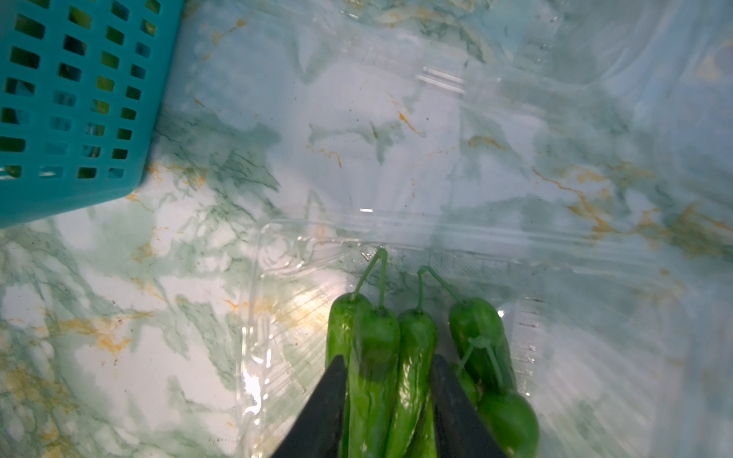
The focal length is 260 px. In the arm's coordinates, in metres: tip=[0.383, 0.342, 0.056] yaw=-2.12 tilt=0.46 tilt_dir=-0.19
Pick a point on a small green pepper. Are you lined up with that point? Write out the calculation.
Small green pepper: at (375, 345)
Going straight down, the gripper lands at: (383, 357)
Offset right in the picture ≈ -0.003 m
Offset up in the picture ≈ 0.004 m
Picture right, in the arm's axes = (cos(yaw), sin(yaw)) = (cos(-2.12), sin(-2.12)) = (-0.522, -0.853)
Picture up, in the arm's axes = (-sin(yaw), cos(yaw)) = (0.853, -0.522)
Move = offset right × picture right + offset up × picture up = -0.003 × (-0.522, -0.853) + 0.004 × (0.853, -0.522) = (0.005, 0.000) m
New position = tip + move = (0.383, 0.342) + (0.005, 0.000) = (0.388, 0.342) m
Distance to move = √(0.005² + 0.000²) = 0.005 m
Lined up (within 0.02 m)? 0.005 < 0.02, so yes
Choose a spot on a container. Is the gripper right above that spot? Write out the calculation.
Container: at (599, 321)
Going straight down, the gripper lands at: (383, 357)
Offset right in the picture ≈ 0.098 m
Offset up in the picture ≈ 0.007 m
Picture right, in the arm's axes = (cos(yaw), sin(yaw)) = (cos(-2.12), sin(-2.12)) = (-0.522, -0.853)
Picture up, in the arm's axes = (-sin(yaw), cos(yaw)) = (0.853, -0.522)
Move = offset right × picture right + offset up × picture up = 0.098 × (-0.522, -0.853) + 0.007 × (0.853, -0.522) = (-0.045, -0.087) m
New position = tip + move = (0.383, 0.342) + (-0.045, -0.087) = (0.338, 0.255) m
Distance to move = √((-0.045)² + (-0.087)²) = 0.098 m
Lined up (within 0.02 m)? 0.098 ≥ 0.02, so no
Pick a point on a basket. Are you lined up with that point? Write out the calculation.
Basket: at (85, 53)
Going straight down, the gripper lands at: (383, 357)
Offset right in the picture ≈ -0.133 m
Offset up in the picture ≈ 0.119 m
Picture right, in the arm's axes = (cos(yaw), sin(yaw)) = (cos(-2.12), sin(-2.12)) = (-0.522, -0.853)
Picture up, in the arm's axes = (-sin(yaw), cos(yaw)) = (0.853, -0.522)
Move = offset right × picture right + offset up × picture up = -0.133 × (-0.522, -0.853) + 0.119 × (0.853, -0.522) = (0.171, 0.051) m
New position = tip + move = (0.383, 0.342) + (0.171, 0.051) = (0.554, 0.393) m
Distance to move = √(0.171² + 0.051²) = 0.178 m
Lined up (within 0.02 m)? 0.178 ≥ 0.02, so no
